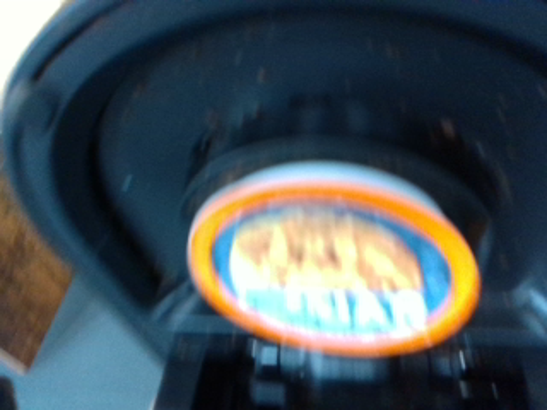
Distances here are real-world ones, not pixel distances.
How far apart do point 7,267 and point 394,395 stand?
46.0 centimetres

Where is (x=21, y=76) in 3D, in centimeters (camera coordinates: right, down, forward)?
(-3.6, -1.8, 7.3)

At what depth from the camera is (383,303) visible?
0.093 metres

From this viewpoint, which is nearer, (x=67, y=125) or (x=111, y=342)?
(x=67, y=125)

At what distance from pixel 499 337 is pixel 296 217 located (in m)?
0.066

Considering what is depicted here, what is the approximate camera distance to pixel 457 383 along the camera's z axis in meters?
0.129

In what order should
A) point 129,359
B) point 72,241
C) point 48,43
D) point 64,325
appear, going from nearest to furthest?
point 48,43 < point 72,241 < point 129,359 < point 64,325

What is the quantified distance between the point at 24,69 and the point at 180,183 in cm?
3.7

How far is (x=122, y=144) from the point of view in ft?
0.313

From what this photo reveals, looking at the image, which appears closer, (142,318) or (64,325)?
(142,318)

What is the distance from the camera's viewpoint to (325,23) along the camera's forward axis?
69mm

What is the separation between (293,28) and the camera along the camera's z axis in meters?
0.070

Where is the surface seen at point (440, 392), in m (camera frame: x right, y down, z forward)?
(0.038, 0.045, 0.128)

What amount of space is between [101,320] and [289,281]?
1.530 ft

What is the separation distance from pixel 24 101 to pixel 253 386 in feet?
0.306

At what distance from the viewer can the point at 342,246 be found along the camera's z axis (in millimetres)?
84

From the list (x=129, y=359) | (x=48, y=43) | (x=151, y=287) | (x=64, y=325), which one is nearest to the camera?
(x=48, y=43)

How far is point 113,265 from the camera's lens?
4.68 inches

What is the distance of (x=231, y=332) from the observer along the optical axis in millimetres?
136

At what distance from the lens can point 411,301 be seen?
0.092 meters

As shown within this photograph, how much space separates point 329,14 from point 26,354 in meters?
0.532

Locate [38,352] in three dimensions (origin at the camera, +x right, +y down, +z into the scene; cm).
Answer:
(-23.8, 14.5, 51.6)
